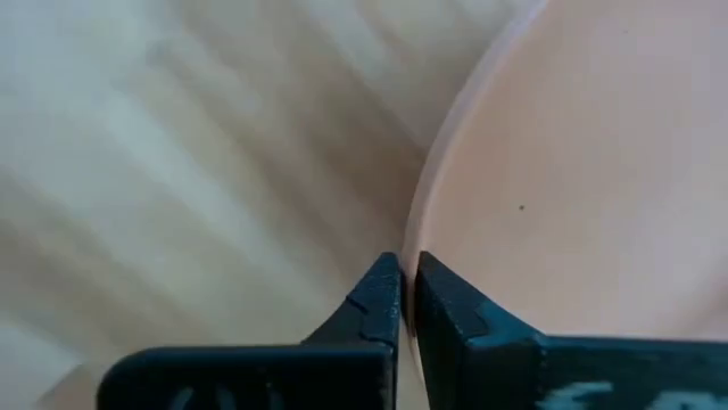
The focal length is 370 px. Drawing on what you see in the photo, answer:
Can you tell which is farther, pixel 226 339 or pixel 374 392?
pixel 226 339

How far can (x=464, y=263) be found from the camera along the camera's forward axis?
0.426 feet

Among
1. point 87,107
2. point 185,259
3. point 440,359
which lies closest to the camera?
point 440,359

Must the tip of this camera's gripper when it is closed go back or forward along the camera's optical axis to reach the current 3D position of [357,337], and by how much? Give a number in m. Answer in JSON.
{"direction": "back", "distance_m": 0.049}

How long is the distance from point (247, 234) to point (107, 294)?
6.2 cm

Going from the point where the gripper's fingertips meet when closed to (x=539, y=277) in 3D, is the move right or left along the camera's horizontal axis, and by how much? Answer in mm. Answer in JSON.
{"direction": "right", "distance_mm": 57}

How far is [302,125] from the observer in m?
0.127

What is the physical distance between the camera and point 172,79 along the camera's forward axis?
119 mm

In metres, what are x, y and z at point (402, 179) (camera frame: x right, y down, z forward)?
(0.012, -0.010, 0.136)

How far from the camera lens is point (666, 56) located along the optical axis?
0.121 meters

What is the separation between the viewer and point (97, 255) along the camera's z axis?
0.454 ft

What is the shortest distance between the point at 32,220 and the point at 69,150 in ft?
0.104

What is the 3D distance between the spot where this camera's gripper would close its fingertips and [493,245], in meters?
0.043

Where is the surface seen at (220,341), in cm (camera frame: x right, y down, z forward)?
(-6.4, 5.7, 15.5)

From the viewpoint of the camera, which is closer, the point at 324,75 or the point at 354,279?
the point at 324,75

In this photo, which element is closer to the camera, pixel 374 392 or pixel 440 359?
pixel 374 392

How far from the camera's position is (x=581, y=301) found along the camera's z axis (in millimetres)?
156

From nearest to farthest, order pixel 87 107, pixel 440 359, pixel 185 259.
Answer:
pixel 440 359 → pixel 87 107 → pixel 185 259

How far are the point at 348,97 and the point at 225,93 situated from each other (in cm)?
4.1

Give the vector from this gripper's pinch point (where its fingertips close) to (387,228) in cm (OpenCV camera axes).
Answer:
(-0.4, -1.0, 3.4)

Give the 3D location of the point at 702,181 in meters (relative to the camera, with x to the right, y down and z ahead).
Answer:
(0.130, -0.010, 0.143)

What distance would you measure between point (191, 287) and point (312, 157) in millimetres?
72

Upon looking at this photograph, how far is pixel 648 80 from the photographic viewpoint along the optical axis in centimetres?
12.5

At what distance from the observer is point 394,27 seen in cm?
11.8

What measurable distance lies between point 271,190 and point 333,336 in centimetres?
8.4

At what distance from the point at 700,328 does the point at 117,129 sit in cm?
25.2

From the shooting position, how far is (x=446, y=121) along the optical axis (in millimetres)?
124
